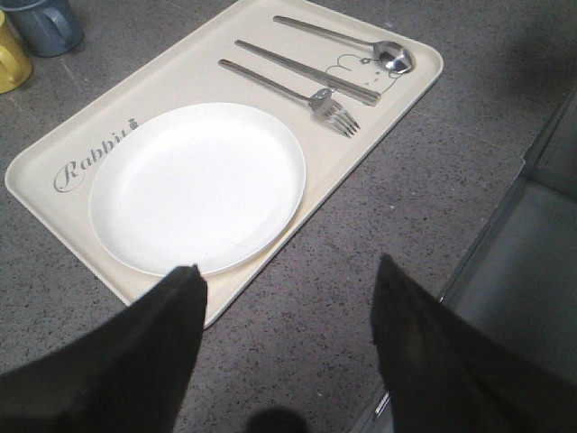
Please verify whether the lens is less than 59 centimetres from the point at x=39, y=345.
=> yep
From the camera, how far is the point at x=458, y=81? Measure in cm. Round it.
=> 44 centimetres
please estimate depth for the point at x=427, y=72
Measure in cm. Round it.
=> 45 centimetres
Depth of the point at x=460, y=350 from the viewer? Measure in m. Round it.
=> 0.08 metres
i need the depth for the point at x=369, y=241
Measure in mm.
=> 349 millimetres
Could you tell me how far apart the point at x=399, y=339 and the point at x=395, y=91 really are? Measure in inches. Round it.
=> 15 inches
